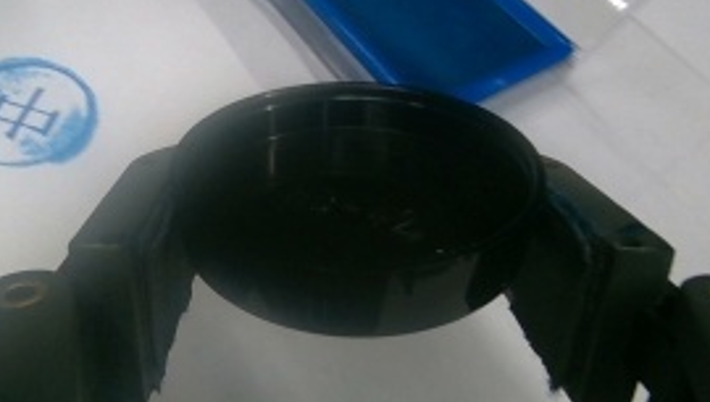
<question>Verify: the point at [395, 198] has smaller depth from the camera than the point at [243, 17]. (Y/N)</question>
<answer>Y</answer>
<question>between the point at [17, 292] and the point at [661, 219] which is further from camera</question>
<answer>The point at [661, 219], I'd say.</answer>
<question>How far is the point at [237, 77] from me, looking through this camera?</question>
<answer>Looks like 0.192m.</answer>
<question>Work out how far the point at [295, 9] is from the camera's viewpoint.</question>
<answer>That's 0.206m.</answer>
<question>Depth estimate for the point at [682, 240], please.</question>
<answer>Somewhere near 0.208m.</answer>
